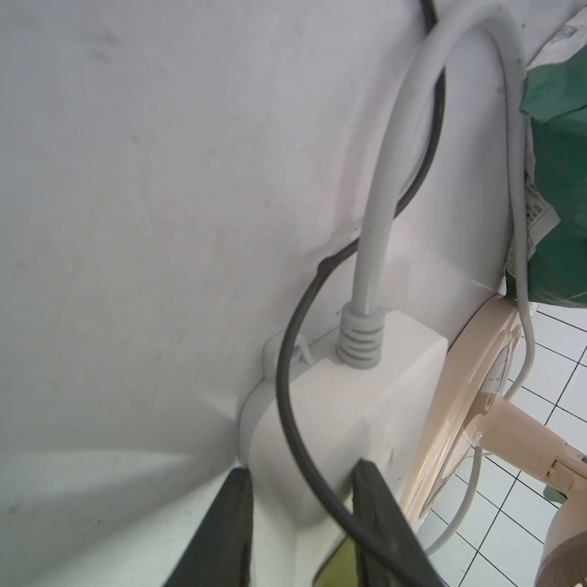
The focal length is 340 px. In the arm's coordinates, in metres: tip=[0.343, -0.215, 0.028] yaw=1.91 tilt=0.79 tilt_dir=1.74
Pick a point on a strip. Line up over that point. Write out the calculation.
Strip: pixel (339, 400)
Where the gripper would land: (279, 475)
Gap right in the image: about 0.013 m
Gap up in the image: about 0.025 m
Image right, in the arm's axes = (cos(yaw), sin(yaw)) = (cos(1.91), sin(1.91)) = (-0.333, 0.943)
Image up, in the arm's axes = (-sin(yaw), cos(yaw)) = (-0.943, -0.333)
Move = gap right * image right + gap up * image up = 0.013 * (-0.333, 0.943) + 0.025 * (-0.943, -0.333) = (-0.028, 0.004) m
New position = tip + move = (0.343, -0.215) + (-0.028, 0.004) = (0.315, -0.211) m
Length of the move = sqrt((-0.028)^2 + 0.004^2) = 0.028 m
Already lined up (within 0.02 m)? 0.028 >= 0.02, so no
